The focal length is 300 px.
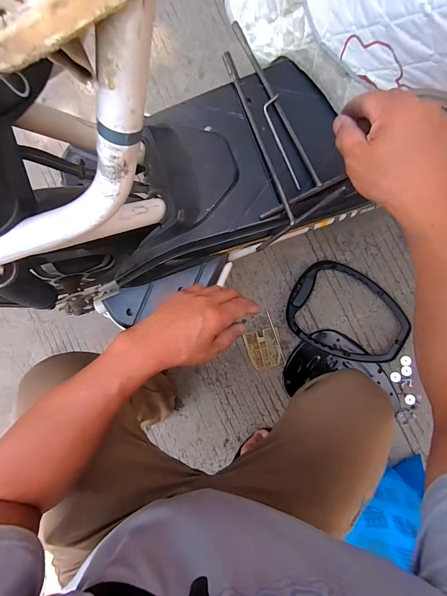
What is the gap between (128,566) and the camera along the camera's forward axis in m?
0.27

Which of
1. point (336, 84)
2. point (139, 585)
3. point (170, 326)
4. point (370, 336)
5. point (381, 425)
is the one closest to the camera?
point (139, 585)

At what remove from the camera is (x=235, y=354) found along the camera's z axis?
0.83 meters

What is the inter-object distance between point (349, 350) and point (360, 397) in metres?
0.27

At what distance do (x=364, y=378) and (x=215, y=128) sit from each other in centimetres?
48.9

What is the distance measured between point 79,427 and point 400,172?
40.8 centimetres

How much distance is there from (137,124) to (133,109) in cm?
1.3

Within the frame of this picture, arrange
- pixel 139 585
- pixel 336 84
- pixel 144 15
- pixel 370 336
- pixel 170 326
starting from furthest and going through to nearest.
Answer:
pixel 370 336
pixel 336 84
pixel 170 326
pixel 139 585
pixel 144 15

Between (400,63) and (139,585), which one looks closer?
(139,585)

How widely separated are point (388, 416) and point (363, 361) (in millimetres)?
261

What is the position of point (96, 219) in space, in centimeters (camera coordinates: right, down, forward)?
(-12.4, -7.6, 29.1)

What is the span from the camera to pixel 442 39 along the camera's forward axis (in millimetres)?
320

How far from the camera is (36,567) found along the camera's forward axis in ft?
0.86

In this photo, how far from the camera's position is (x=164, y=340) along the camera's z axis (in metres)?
0.34

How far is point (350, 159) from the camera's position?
0.30m

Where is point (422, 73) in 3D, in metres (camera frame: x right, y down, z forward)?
(0.246, -0.277, 0.370)

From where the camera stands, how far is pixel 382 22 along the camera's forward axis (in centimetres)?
35.4

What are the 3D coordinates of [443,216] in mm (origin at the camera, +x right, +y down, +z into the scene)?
(195, -72, 264)

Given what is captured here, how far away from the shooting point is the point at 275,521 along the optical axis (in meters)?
0.32

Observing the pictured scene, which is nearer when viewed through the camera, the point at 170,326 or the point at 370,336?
the point at 170,326

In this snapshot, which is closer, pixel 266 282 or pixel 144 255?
pixel 144 255

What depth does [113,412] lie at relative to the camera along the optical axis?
33.9 centimetres

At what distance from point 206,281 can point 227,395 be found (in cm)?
41.4
